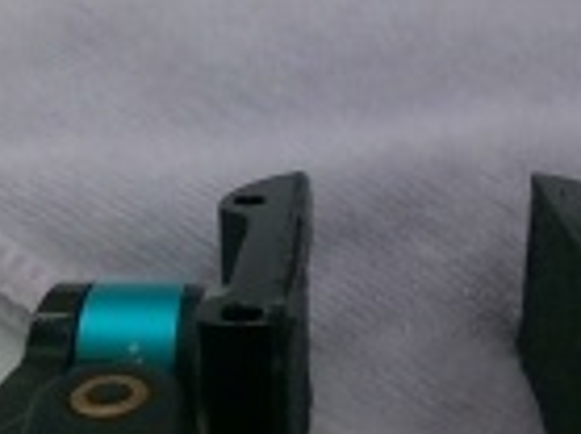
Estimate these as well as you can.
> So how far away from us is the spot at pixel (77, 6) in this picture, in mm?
146
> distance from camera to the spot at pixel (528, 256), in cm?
9.5
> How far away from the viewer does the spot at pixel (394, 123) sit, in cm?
12.9
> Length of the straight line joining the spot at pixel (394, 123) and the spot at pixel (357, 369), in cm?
3.7
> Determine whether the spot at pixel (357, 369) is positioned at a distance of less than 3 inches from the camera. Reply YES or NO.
NO
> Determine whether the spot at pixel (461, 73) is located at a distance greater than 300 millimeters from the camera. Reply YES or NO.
NO
